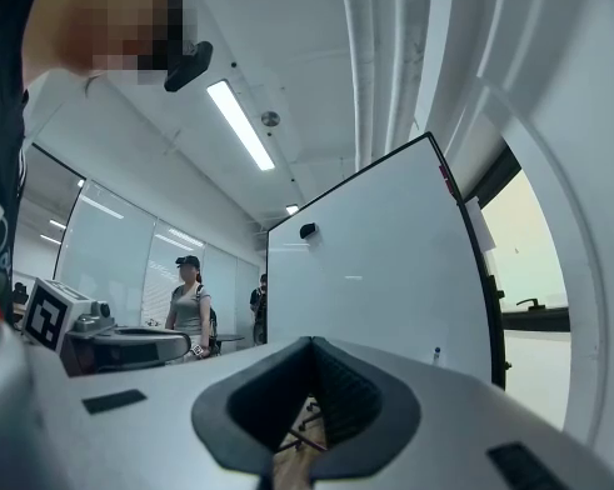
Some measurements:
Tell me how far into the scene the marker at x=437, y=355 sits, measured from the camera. Approximately 1.4ft.
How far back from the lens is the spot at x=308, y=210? 3.6ft from the camera.
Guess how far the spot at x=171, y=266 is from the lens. About 8.3ft from the camera.
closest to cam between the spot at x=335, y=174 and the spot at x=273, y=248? Closer: the spot at x=273, y=248
